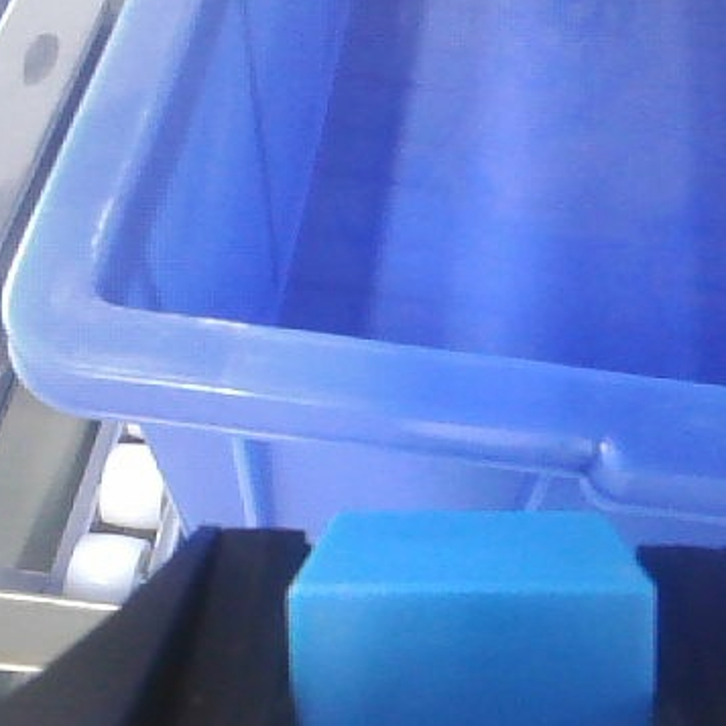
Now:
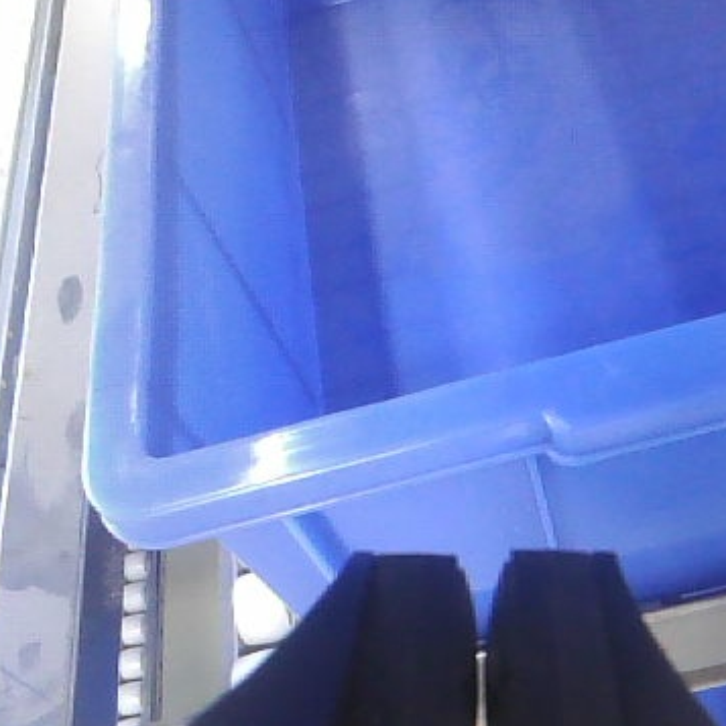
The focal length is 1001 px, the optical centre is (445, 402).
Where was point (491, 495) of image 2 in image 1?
[477, 494]
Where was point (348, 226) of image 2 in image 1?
[377, 110]
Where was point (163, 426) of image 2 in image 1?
[125, 265]
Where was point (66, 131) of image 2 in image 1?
out of view
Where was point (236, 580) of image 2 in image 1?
[118, 444]
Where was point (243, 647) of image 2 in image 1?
[98, 523]
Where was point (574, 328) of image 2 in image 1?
[577, 319]
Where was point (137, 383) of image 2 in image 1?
[112, 200]
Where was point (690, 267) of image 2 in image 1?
[717, 303]
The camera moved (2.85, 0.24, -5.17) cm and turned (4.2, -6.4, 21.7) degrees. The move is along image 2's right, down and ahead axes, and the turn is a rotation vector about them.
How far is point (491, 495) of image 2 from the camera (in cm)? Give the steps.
Match in image 1: (477, 494)
Lens distortion: small
Corrected for the turn = (477, 494) rotated by (-4.2, 6.4, -21.7) degrees = (634, 528)
Disparity in x = 634 - 491 = 143 px
Pixels from centre = 634 - 445 = 189 px
Depth = (focal length · move right - pixels from centre · move ahead) / disparity = (1001 · 2.85 - 189 · (-5.17)) / 143 = (2852.85 - (-977.13)) / 143 = 3829.98 / 143 = 26.8 cm
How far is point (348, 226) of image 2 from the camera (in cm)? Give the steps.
Match in image 1: (377, 110)
Lens distortion: small
Corrected for the turn = (377, 110) rotated by (-4.2, 6.4, -21.7) degrees = (399, 212)
Disparity in x = 399 - 348 = 51 px
Pixels from centre = 399 - 445 = -46 px
Depth = (focal length · move right - pixels from centre · move ahead) / disparity = (1001 · 2.85 - (-46) · (-5.17)) / 51 = (2852.85 - 237.82) / 51 = 2615.03 / 51 = 51.3 cm
